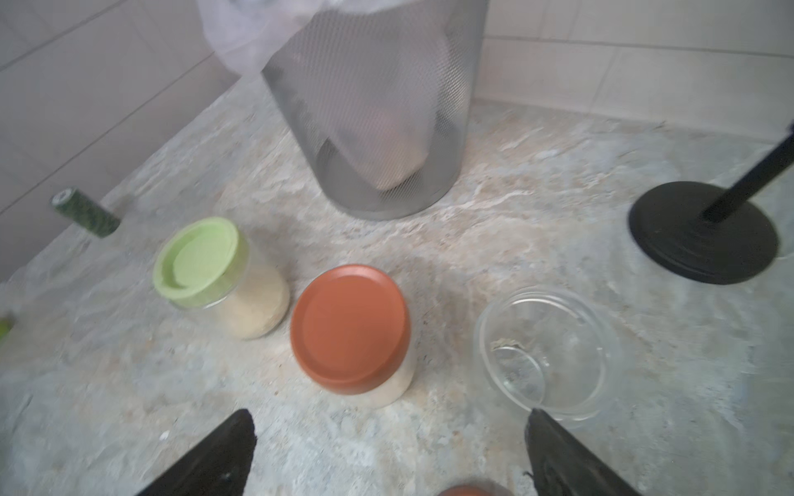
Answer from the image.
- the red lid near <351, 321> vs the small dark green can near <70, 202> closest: red lid
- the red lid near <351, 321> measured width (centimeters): 8.0
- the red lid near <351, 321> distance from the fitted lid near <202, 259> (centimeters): 15.8
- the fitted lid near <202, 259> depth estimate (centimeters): 24.8
